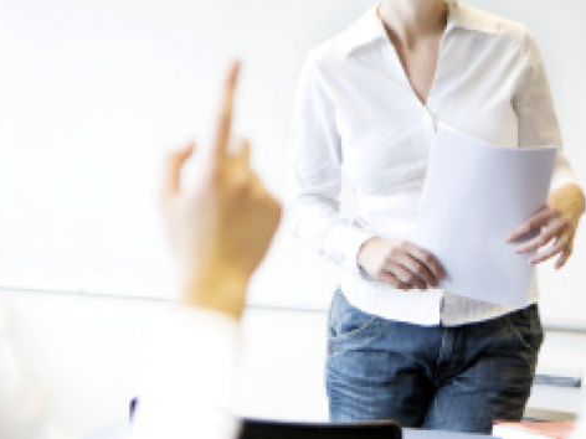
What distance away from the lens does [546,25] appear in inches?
188

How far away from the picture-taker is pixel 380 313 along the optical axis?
3215mm

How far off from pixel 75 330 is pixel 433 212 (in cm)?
228

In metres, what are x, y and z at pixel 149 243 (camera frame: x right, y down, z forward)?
(-0.48, 0.08, 4.97)

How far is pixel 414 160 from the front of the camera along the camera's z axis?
330 centimetres

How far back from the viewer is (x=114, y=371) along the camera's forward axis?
5054 millimetres

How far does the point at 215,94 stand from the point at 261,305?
2.34ft

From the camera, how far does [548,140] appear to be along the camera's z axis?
3372 mm

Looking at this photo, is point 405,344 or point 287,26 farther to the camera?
point 287,26

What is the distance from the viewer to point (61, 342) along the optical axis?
16.6ft

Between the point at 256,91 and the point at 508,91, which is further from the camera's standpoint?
the point at 256,91

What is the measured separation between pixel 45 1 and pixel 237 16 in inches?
25.8

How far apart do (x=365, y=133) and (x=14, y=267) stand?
6.74 ft

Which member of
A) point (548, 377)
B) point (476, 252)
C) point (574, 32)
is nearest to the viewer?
point (476, 252)

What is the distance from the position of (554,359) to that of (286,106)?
1.20 meters

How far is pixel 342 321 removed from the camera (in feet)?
10.8

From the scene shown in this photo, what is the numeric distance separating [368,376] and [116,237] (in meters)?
1.95

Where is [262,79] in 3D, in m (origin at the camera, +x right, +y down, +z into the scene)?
(-0.10, -0.46, 4.90)

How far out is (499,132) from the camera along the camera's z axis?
131 inches

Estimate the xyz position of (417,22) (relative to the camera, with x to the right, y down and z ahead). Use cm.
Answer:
(28, -45, 338)

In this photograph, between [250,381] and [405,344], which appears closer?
[405,344]

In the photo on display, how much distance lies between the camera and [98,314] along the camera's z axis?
502 centimetres

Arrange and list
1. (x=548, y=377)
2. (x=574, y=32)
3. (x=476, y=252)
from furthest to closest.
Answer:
(x=574, y=32) > (x=548, y=377) > (x=476, y=252)
